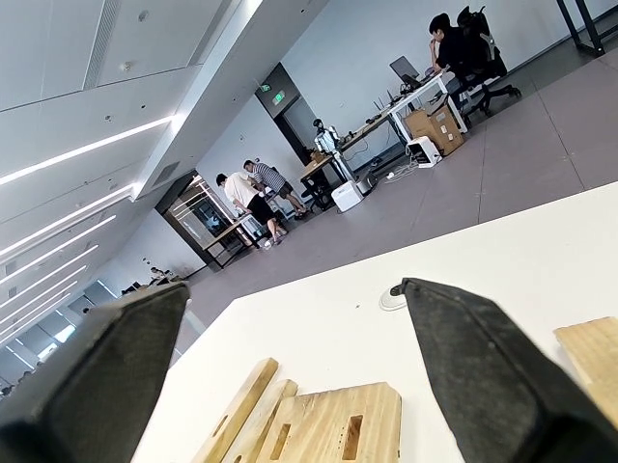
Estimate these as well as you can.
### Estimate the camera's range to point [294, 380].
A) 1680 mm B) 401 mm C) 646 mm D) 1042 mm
B) 401 mm

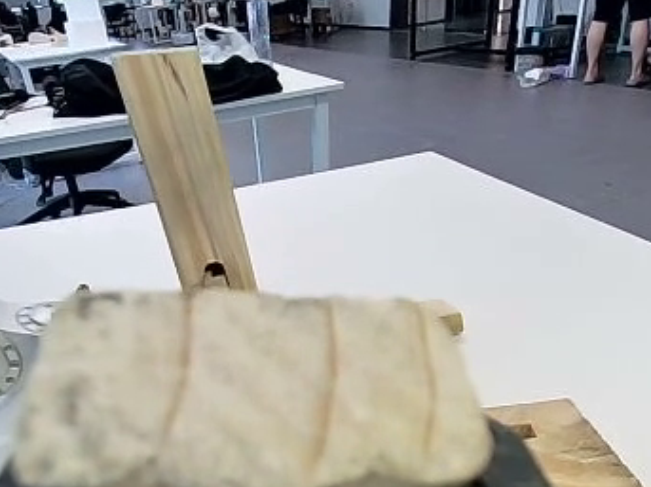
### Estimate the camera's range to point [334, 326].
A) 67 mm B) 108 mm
A) 67 mm

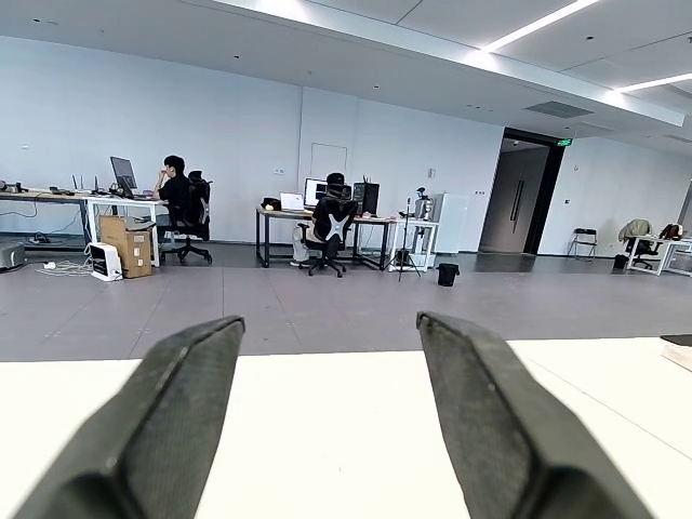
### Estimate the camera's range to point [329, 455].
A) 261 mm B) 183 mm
A) 261 mm

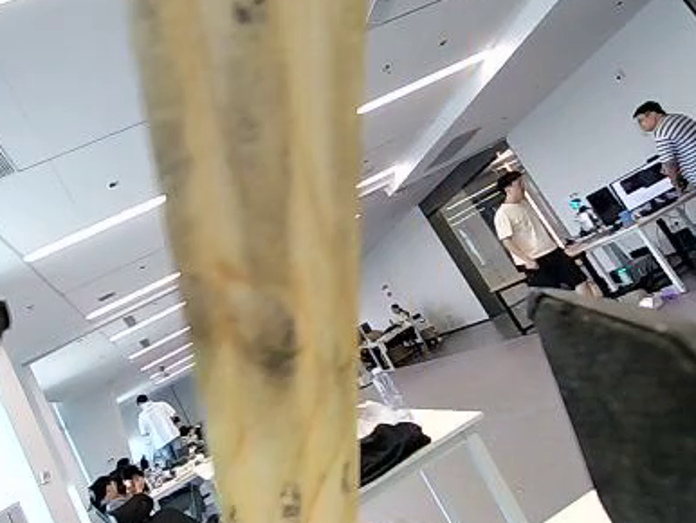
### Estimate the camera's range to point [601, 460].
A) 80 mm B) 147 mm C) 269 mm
A) 80 mm

